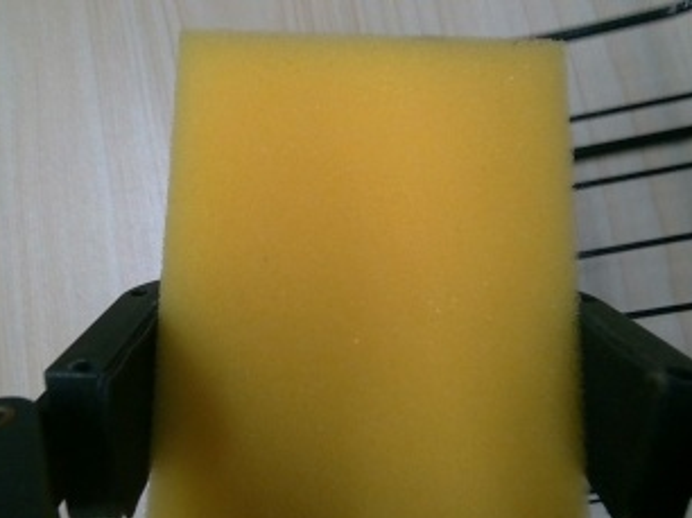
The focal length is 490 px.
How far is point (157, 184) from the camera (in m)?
0.183
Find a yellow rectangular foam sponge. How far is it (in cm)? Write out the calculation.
Pixel: (367, 403)
Opposite edges: (161, 288), (573, 288)
Size in the image = 573 − 161 = 412 px
Physical size ≈ 6.5 cm
Depth = focal length × physical size ÷ size in the image = 490 × 6.5 ÷ 412 = 7.7 cm
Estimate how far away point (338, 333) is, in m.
0.074
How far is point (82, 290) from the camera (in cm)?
18.2
